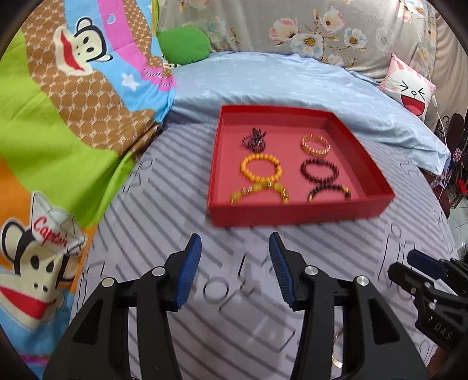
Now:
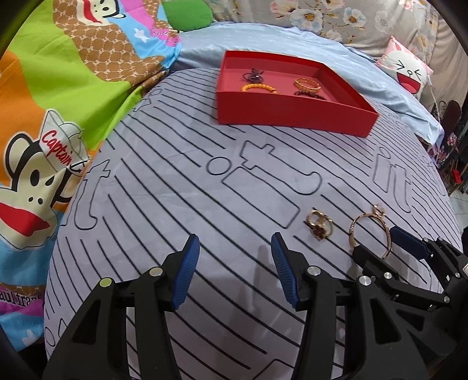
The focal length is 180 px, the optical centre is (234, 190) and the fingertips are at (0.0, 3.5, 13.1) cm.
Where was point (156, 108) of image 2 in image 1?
[146, 196]
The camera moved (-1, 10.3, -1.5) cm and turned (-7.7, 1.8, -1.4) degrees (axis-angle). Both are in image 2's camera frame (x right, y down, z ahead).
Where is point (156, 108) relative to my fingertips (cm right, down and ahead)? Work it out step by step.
Match in image 1: (146, 196)
Lens distortion: too large to triangulate
Estimated depth ≈ 24.9 cm
Right of the camera ≈ -12.4 cm
Down from the camera ≈ -13.0 cm
From the fingertips = (right, down, depth) - fingertips = (-12.4, -13.0, 24.9) - (0.0, 3.5, 13.1) = (-12.4, -16.5, 11.8) cm
Is that point where the fingertips would close? no
